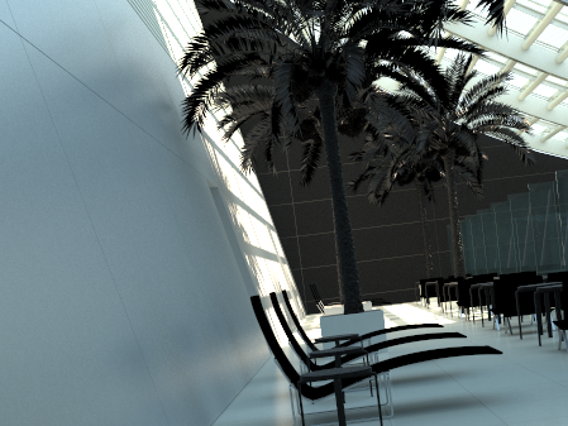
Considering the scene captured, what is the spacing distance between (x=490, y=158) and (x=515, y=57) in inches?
504

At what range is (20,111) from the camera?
7.54 meters

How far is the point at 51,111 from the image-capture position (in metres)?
8.53

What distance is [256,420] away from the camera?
33.4ft

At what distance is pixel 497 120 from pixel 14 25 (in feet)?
74.7

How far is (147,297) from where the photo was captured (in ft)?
31.1

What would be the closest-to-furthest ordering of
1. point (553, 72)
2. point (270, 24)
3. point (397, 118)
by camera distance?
point (270, 24) → point (397, 118) → point (553, 72)

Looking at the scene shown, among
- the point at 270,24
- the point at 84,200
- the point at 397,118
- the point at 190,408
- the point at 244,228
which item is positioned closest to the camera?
the point at 84,200

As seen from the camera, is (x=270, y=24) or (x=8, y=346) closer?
(x=8, y=346)

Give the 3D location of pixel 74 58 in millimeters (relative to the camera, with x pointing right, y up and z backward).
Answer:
(-1861, 1332, -10520)

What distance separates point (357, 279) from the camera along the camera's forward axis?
57.9 feet

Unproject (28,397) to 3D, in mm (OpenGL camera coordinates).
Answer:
(-1211, -876, -5272)

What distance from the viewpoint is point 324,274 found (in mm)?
42251

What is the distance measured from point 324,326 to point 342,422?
29.4 feet

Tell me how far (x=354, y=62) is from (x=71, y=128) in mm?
7831

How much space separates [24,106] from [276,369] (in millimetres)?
9093

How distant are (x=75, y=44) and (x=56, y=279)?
466 cm

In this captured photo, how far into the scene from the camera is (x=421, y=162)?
128 feet

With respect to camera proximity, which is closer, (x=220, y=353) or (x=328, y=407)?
(x=328, y=407)

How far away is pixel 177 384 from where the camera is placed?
9.29 m

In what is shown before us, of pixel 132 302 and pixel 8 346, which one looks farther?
pixel 132 302

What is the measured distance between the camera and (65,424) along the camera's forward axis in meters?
5.67

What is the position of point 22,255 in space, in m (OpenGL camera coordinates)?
(-1.41, -0.25, -6.17)
